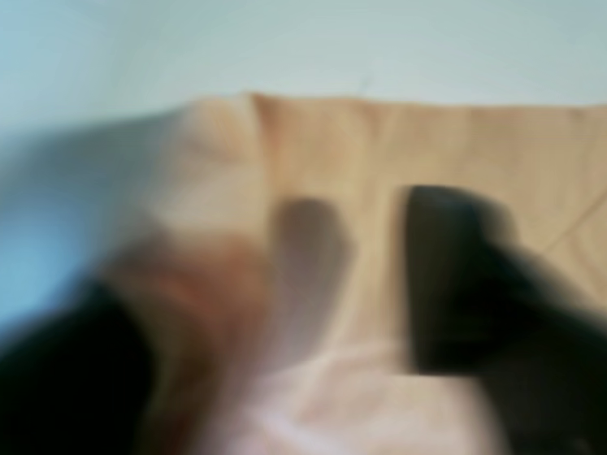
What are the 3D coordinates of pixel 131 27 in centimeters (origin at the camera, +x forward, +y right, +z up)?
(12.3, -4.6, 5.4)

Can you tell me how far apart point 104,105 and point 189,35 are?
0.101ft

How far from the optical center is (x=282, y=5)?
13.4cm

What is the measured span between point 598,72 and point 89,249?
0.185 m

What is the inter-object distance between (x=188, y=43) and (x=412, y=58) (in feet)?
0.229

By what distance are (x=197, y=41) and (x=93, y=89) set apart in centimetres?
3.1

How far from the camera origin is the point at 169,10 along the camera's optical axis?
126mm

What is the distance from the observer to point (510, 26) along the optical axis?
0.515 ft

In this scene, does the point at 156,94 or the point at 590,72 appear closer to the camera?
the point at 156,94

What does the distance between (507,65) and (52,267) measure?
6.03 inches

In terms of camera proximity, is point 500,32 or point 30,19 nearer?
point 30,19

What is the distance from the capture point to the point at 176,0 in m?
0.127

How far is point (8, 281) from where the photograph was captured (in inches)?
3.71

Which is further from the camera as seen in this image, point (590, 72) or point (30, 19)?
point (590, 72)

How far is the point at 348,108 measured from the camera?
0.416ft

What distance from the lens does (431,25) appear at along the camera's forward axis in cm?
14.7

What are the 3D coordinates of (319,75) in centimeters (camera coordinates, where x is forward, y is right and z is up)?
(13.4, 0.5, 4.5)

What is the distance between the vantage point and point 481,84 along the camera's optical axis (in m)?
0.148

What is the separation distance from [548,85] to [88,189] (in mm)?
152

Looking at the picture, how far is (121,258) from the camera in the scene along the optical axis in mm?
100

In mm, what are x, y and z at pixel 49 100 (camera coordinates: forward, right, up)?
(116, -64, 32)
